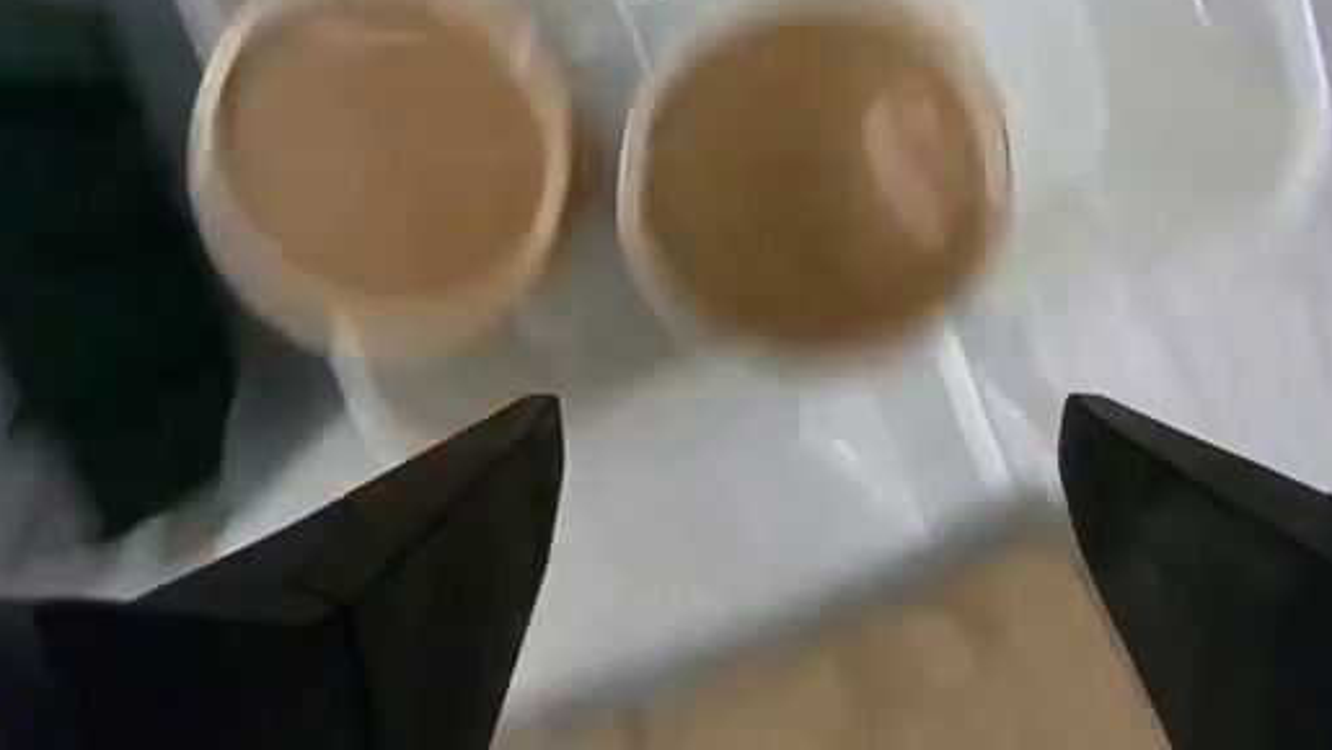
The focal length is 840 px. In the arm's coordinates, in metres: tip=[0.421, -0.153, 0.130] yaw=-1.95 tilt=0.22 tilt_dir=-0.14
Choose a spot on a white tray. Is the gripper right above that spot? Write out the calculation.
White tray: at (764, 479)
Spot straight below the gripper: (805, 295)
Offset right in the image ~ -0.011 m
Offset up in the image ~ -0.055 m
Image right, in the arm's axes = (cos(yaw), sin(yaw)) = (cos(-1.95), sin(-1.95)) = (-0.370, -0.929)
Image up, in the arm's axes = (-sin(yaw), cos(yaw)) = (0.929, -0.370)
Move = offset right * image right + offset up * image up = -0.011 * (-0.370, -0.929) + (-0.055) * (0.929, -0.370) = (-0.047, 0.031) m
Goal = tip + move = (0.421, -0.153) + (-0.047, 0.031) = (0.374, -0.122) m
Length of the move = sqrt((-0.047)**2 + 0.031**2) = 0.056 m
Lined up (within 0.02 m)? 0.056 >= 0.02, so no
